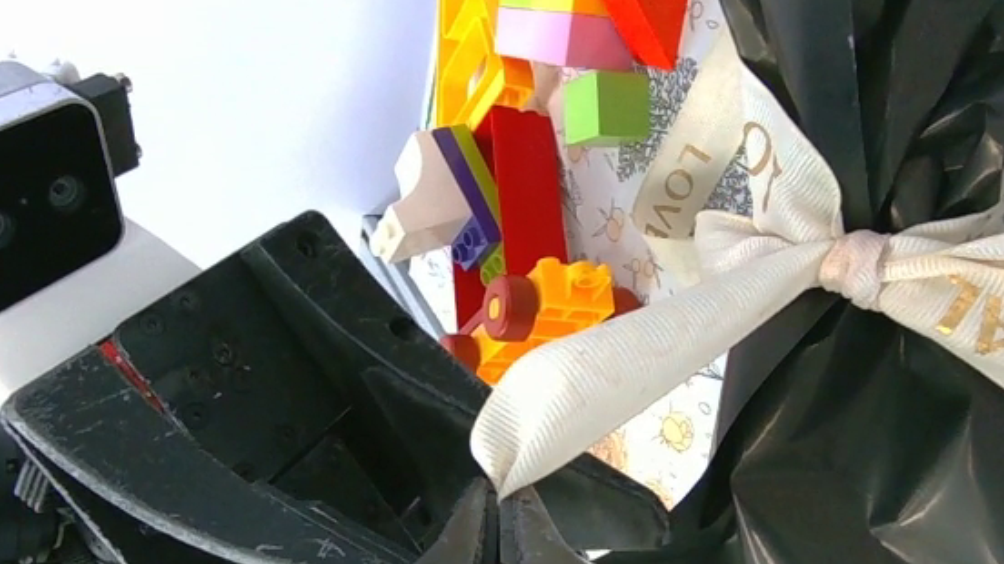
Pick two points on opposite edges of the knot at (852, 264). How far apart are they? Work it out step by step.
True span ≈ 1.2 cm
Edge pixels: (847, 296), (859, 232)
Span in pixels = √((859 - 847)² + (296 - 232)²) = 65 px
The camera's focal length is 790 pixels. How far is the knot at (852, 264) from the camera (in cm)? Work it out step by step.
Distance from the camera = focal length · true span / span in pixels = 790 · 1.2 / 65 = 14.6 cm
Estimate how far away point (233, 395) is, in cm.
17.9
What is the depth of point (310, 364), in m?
0.192
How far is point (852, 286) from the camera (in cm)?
14.1
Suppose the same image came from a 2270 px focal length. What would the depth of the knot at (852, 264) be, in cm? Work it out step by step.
Distance from the camera = focal length · true span / span in pixels = 2270 · 1.2 / 65 = 41.9 cm
